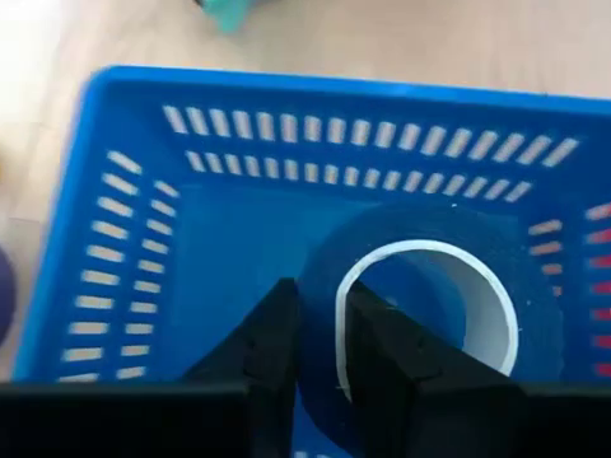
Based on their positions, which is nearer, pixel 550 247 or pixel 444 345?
pixel 444 345

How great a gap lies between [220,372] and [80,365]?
7.0 cm

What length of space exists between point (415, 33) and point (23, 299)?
7.47 inches

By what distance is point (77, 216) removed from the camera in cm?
10.3

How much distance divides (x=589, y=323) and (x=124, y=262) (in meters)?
0.14

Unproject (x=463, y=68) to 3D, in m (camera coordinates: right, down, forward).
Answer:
(0.064, -0.065, 0.170)

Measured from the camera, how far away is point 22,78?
0.569ft

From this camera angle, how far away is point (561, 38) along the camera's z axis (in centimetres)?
17.2

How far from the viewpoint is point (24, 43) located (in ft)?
0.58

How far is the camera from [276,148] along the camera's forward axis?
132 millimetres

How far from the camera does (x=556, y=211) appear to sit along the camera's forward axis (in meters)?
0.14

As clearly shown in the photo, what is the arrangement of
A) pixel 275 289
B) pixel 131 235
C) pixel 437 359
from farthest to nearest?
pixel 131 235 → pixel 275 289 → pixel 437 359

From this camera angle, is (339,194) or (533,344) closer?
(533,344)

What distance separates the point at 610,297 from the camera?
0.389 ft

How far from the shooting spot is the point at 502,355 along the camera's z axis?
4.05 inches

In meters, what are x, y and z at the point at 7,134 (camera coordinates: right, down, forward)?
(-0.127, -0.040, 0.167)

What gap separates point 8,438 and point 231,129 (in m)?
0.10

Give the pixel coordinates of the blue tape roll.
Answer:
[424,317]
